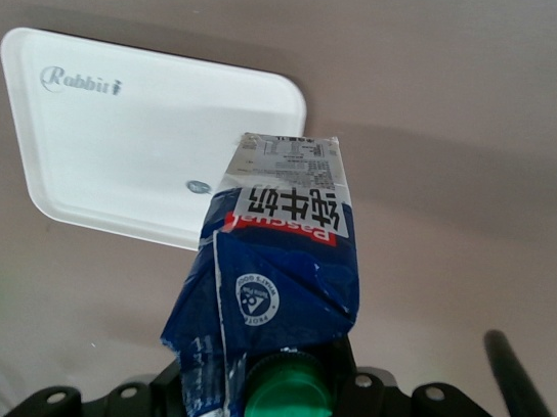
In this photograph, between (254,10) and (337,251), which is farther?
(254,10)

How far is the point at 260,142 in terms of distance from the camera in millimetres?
263

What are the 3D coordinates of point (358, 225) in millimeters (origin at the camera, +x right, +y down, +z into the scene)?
(89, 19, 435)

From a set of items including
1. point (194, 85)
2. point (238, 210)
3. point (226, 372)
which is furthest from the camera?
point (194, 85)

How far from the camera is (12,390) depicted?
722 millimetres

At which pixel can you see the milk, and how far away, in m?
[283, 262], 0.139 m

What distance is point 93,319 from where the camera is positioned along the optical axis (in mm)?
590

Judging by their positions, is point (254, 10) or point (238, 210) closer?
point (238, 210)

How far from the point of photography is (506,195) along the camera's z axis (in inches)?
15.32

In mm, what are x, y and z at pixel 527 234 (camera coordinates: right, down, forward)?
(264, 28, 405)

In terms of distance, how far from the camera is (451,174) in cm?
38.9

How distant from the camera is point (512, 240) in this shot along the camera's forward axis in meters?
0.411

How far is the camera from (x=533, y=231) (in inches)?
15.85

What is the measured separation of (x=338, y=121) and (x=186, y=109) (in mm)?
152

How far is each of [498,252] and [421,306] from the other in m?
0.111

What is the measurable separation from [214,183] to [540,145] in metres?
0.327

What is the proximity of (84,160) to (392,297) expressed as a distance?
1.291ft

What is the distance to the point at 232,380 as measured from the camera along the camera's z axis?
0.127 metres
